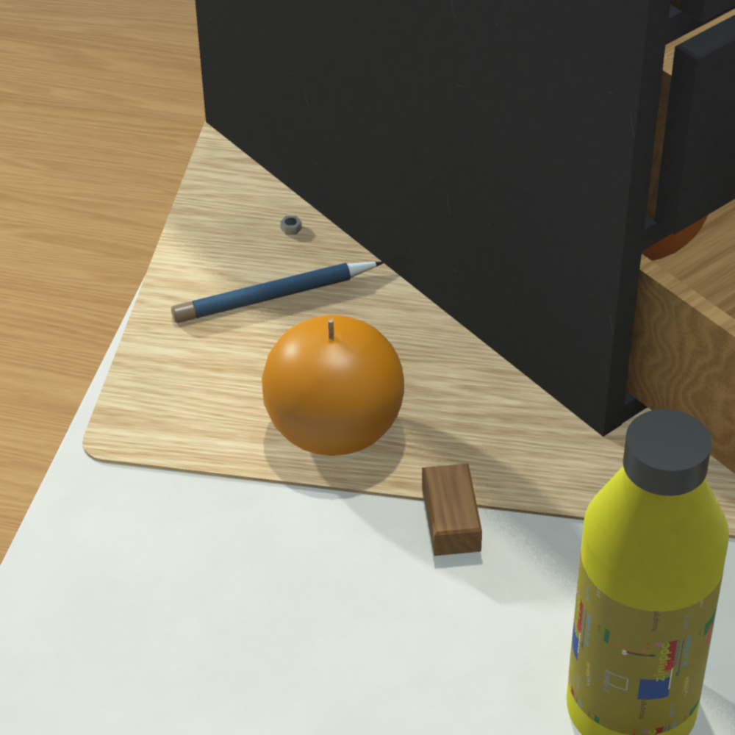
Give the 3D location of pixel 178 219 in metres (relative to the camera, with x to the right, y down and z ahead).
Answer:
(-0.099, -0.077, 1.002)

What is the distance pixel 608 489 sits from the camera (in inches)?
27.38

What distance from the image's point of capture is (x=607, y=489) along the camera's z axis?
697mm

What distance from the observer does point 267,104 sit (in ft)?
3.27

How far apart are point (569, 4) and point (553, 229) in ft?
0.38

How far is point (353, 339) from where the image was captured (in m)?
0.85

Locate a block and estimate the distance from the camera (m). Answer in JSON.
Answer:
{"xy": [451, 509], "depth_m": 0.833}

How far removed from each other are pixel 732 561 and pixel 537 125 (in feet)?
0.68

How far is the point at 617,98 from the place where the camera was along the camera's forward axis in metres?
0.76

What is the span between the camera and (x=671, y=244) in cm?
91.9

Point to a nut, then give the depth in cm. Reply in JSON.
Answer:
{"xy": [289, 222], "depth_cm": 99.6}

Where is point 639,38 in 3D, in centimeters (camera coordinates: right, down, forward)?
(10.4, -12.6, 73.4)

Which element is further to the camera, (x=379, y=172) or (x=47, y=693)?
(x=379, y=172)

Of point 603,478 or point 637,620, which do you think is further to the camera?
point 603,478

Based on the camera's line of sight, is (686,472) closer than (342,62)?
Yes

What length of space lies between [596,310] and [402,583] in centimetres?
14.7

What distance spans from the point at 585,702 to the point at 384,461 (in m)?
0.17

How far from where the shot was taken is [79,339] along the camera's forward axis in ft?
7.36

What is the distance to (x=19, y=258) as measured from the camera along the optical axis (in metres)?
2.35
